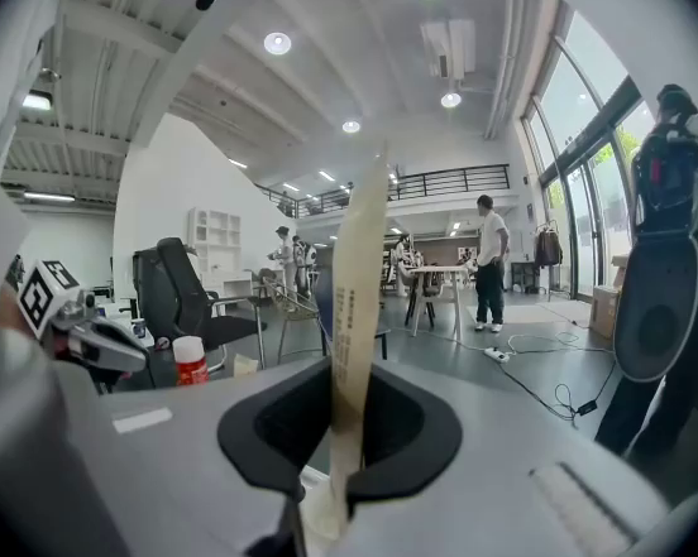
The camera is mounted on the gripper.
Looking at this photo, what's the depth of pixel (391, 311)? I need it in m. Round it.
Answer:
3.3 meters
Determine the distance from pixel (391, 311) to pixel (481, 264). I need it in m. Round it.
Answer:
1.7 meters
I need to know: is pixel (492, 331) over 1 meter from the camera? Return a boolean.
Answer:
true
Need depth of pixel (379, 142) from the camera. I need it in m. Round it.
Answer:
5.6 meters
